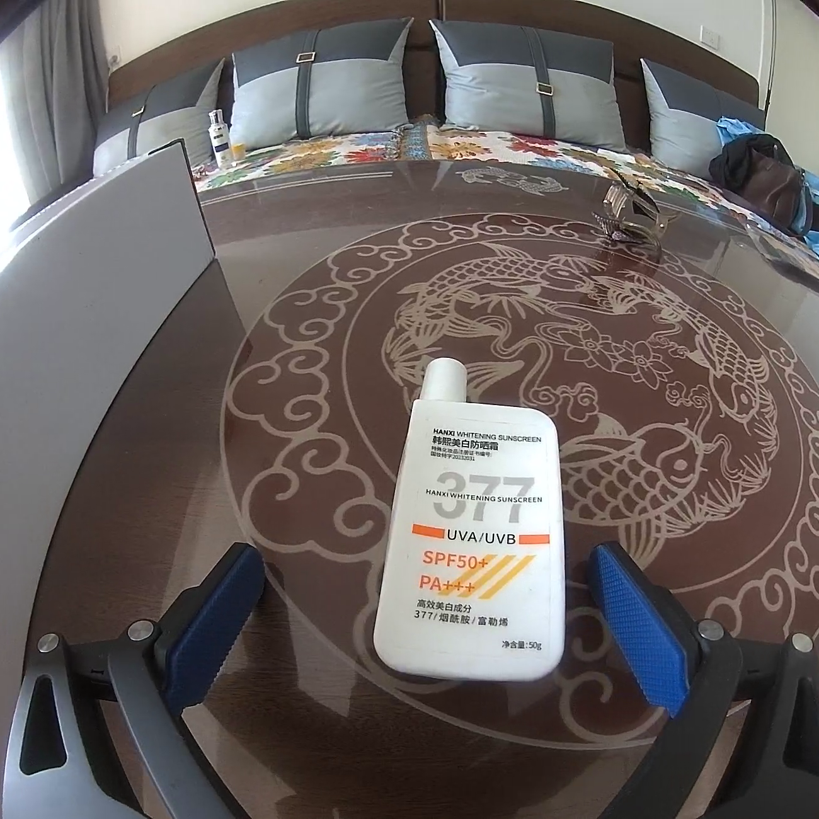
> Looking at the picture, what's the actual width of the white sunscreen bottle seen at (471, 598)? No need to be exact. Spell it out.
Two inches
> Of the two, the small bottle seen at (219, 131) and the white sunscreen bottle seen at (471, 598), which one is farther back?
The small bottle
